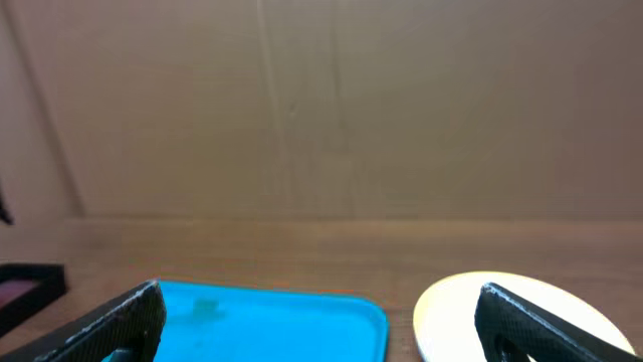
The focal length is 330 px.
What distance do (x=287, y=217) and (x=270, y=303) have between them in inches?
11.49

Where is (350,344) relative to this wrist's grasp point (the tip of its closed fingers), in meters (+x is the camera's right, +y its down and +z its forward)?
(0.036, 0.150, 0.269)

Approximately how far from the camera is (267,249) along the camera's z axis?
1.972 ft

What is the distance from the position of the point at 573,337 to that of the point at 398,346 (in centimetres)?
33.4

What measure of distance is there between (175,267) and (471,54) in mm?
624

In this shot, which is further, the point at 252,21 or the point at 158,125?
the point at 158,125

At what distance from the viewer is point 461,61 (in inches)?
20.61

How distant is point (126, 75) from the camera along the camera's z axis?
0.749 meters

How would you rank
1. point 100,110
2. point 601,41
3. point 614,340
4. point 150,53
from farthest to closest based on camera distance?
point 100,110, point 150,53, point 601,41, point 614,340

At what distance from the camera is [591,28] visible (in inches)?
18.04

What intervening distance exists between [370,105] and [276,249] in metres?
0.314

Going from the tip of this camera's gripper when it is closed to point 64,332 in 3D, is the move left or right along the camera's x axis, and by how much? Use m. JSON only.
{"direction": "left", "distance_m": 0.050}

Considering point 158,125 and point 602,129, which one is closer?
point 602,129

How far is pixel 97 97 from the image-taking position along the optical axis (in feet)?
2.612

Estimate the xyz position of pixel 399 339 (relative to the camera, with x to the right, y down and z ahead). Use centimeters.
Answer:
(9.1, 18.0, 36.5)

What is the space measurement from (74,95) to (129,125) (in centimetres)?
17.6

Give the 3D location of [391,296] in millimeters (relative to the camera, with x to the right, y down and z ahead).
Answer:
(97, 156, 436)

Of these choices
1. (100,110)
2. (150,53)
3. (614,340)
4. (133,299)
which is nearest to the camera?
(133,299)

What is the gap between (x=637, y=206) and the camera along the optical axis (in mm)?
509

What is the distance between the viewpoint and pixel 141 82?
74.2 centimetres

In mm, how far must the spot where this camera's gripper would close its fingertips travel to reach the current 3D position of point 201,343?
376

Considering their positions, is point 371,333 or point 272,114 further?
point 272,114

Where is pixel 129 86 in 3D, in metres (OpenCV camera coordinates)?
(-0.443, -0.217, 0.756)

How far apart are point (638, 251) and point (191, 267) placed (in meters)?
0.683

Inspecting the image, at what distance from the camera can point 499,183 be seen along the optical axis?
0.564m

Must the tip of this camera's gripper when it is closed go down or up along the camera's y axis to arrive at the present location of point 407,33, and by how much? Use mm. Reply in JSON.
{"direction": "up", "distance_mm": 276}

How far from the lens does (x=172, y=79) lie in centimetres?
71.3
